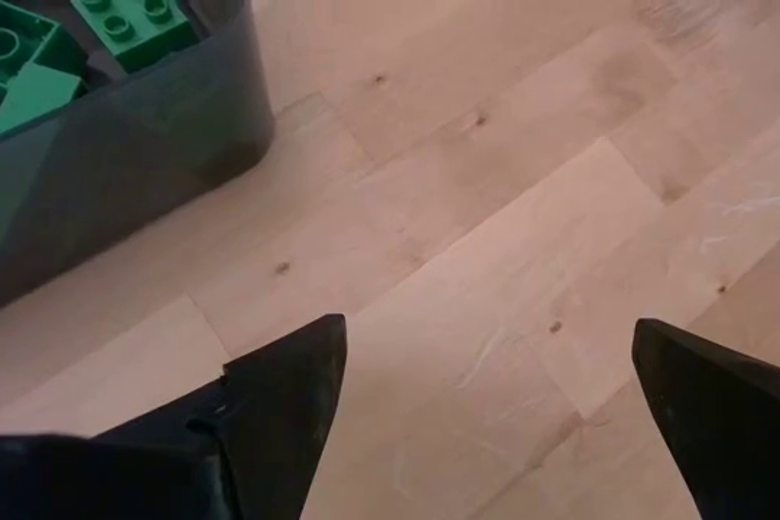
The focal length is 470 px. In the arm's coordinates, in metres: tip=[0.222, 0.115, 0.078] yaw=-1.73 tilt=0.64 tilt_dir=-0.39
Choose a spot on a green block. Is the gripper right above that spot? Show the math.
Green block: pixel (145, 31)
Going straight down, the gripper lands at: (438, 369)
Error right in the picture ~ -0.121 m
Error up in the picture ~ 0.128 m
Picture right, in the arm's axes = (cos(yaw), sin(yaw)) = (cos(-1.73), sin(-1.73)) = (-0.159, -0.987)
Picture up, in the arm's axes = (-sin(yaw), cos(yaw)) = (0.987, -0.159)
Move = error right * picture right + error up * picture up = -0.121 * (-0.159, -0.987) + 0.128 * (0.987, -0.159) = (0.146, 0.099) m
New position = tip + move = (0.222, 0.115) + (0.146, 0.099) = (0.368, 0.214) m
Distance to move = sqrt(0.146**2 + 0.099**2) = 0.176 m
Lined up (within 0.02 m)? 0.176 >= 0.02, so no
